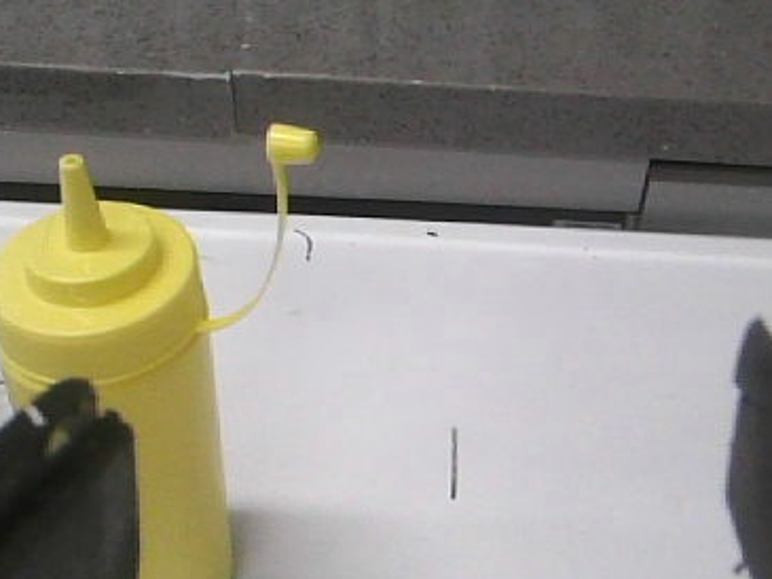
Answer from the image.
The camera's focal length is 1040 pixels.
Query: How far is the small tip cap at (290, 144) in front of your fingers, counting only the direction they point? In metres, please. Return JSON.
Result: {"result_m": 0.150}
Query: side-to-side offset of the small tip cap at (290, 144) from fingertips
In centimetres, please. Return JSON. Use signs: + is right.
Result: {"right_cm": -3.3}
